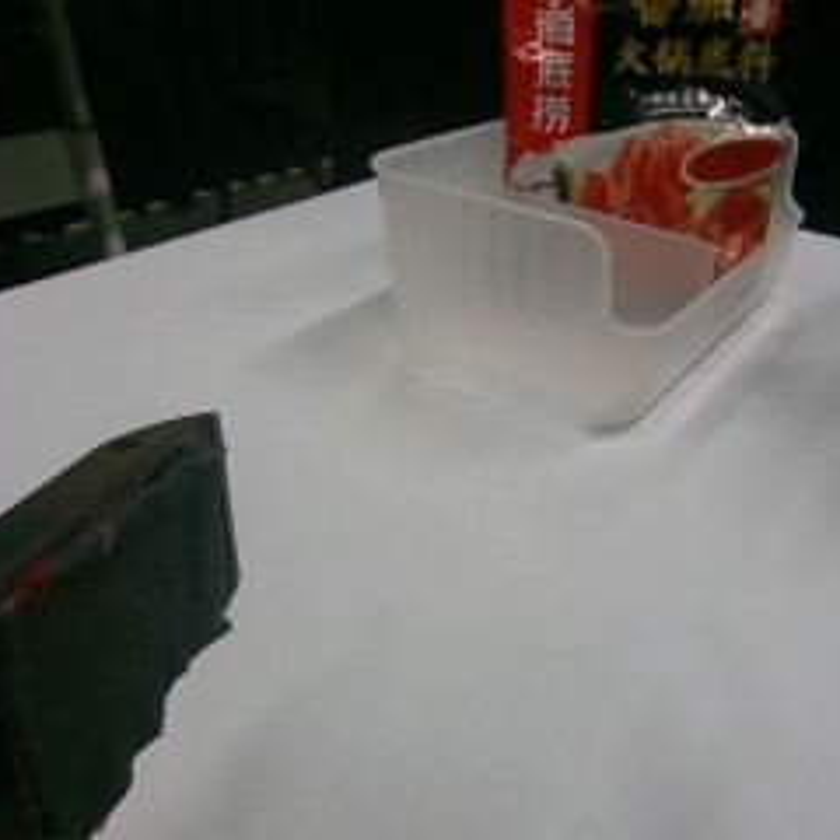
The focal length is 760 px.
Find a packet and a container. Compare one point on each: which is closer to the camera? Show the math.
Packet: at (649, 131), depth ≈ 37.4 cm
Container: at (561, 302), depth ≈ 29.6 cm
Comparison: 29.6 < 37.4
Answer: container
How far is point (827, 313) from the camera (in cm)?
44.8
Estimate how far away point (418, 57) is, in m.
1.415
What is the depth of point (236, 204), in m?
2.482
